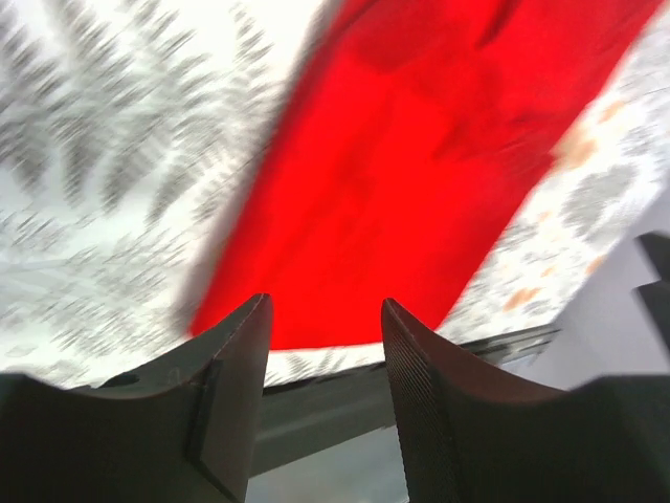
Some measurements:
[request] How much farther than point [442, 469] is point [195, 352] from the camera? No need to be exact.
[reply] Roughly 0.02 m.
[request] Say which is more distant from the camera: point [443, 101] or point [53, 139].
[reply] I think point [443, 101].
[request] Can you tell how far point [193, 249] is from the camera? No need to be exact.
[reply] I'd estimate 0.19 m.
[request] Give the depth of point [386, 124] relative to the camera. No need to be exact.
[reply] It's about 0.20 m away.
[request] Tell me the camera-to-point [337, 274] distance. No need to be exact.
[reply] 0.24 m.
